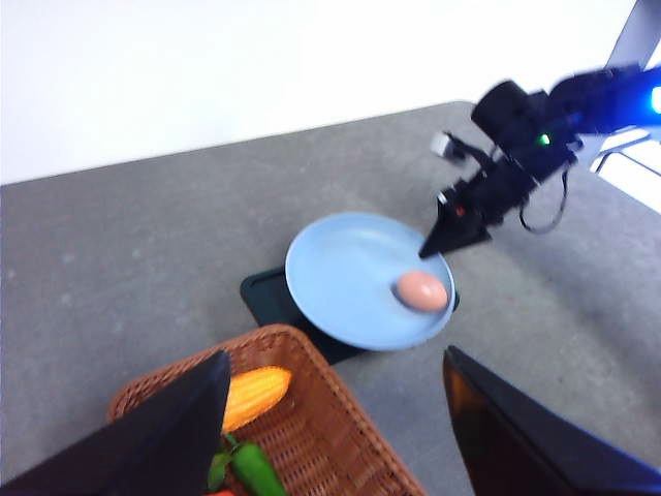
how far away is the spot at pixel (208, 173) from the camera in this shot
About 807mm
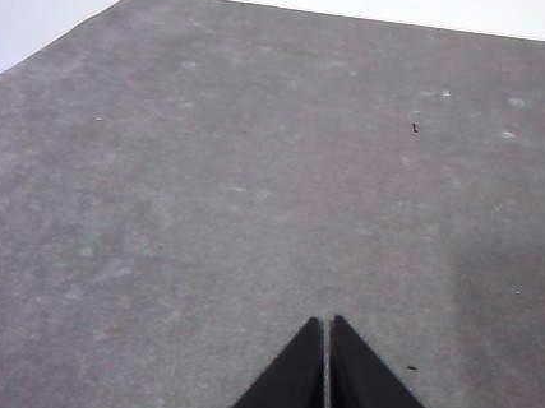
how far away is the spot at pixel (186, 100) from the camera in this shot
About 491mm
